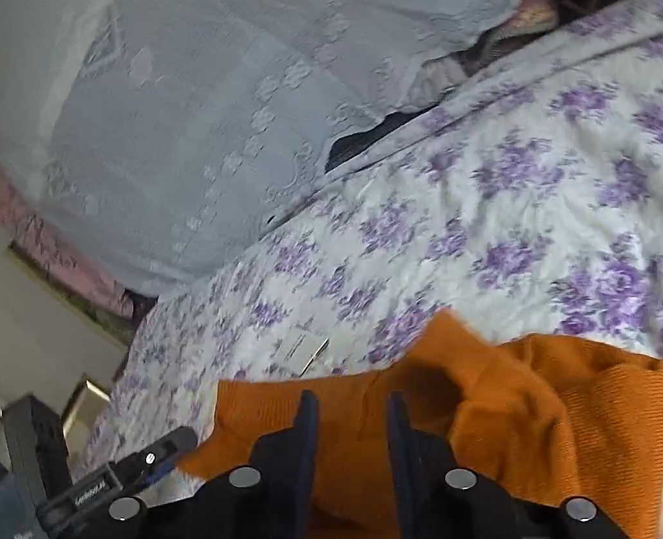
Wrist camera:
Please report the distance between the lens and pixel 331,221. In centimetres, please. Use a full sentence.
Looking through the camera, pixel 331,221 is about 53.6 centimetres away.

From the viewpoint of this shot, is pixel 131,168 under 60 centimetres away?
No

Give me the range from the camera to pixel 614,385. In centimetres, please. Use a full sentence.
The camera is separated from pixel 614,385 by 12.3 centimetres.

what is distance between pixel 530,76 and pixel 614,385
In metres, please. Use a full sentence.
The real-world distance between pixel 530,76 and pixel 614,385 is approximately 0.321 metres.

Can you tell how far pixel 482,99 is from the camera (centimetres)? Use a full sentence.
The camera sees pixel 482,99 at a depth of 36.9 centimetres.

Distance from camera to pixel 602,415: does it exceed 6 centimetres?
Yes

